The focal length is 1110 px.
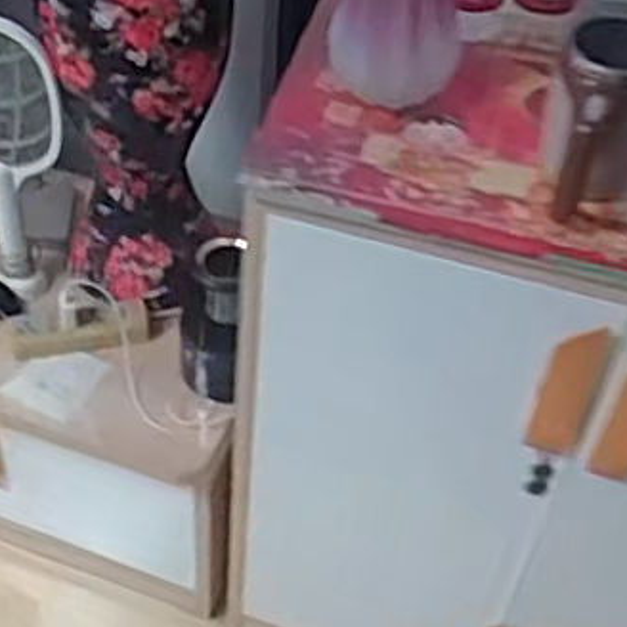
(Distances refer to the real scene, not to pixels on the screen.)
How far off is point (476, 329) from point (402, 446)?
0.644 ft

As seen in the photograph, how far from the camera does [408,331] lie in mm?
1051

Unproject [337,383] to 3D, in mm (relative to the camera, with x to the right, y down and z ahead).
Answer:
(23, 71, 1136)

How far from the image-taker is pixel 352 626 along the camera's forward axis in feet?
4.602

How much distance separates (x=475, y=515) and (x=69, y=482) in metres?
0.545

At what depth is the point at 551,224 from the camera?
3.099 feet

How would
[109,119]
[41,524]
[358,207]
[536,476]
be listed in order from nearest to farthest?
[358,207] → [536,476] → [109,119] → [41,524]

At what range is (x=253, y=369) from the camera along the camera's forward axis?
117.8 centimetres

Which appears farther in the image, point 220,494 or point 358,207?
point 220,494

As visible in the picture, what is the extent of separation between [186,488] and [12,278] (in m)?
0.364

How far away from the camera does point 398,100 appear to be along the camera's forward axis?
1071mm

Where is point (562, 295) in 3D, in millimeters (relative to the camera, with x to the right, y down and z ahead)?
(208, -15, 957)

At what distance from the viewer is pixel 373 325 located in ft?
3.485

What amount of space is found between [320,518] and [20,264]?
0.514 meters

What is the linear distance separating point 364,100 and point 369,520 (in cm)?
48.0

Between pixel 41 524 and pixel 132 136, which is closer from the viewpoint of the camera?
pixel 132 136

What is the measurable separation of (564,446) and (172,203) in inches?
22.72

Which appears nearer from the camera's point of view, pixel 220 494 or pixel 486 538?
pixel 486 538

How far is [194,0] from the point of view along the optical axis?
3.792ft

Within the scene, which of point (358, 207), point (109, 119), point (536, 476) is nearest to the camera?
point (358, 207)

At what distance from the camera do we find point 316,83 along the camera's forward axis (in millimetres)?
1043

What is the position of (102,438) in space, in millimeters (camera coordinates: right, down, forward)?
(-261, 154, 1358)

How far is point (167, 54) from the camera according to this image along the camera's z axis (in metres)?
1.175
